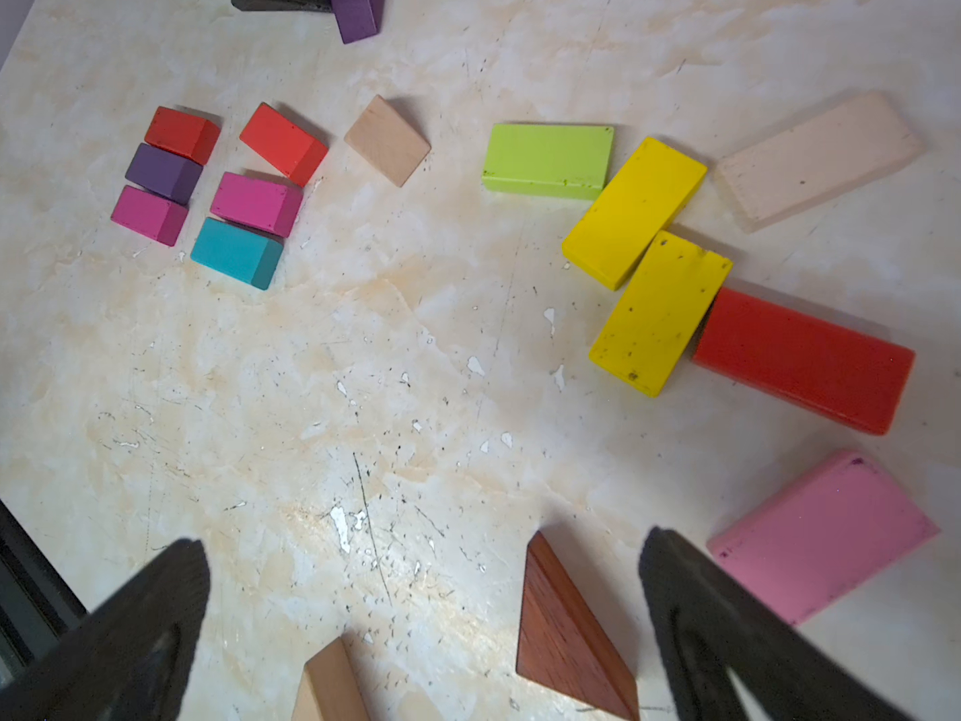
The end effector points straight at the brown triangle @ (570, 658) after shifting 52mm right and 90mm down.
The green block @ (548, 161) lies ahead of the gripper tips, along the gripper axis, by 166mm.
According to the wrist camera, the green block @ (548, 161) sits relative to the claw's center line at 46mm up.
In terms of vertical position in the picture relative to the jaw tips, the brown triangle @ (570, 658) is further down.
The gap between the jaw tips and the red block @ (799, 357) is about 160mm.
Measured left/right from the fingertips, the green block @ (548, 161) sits 60mm right.
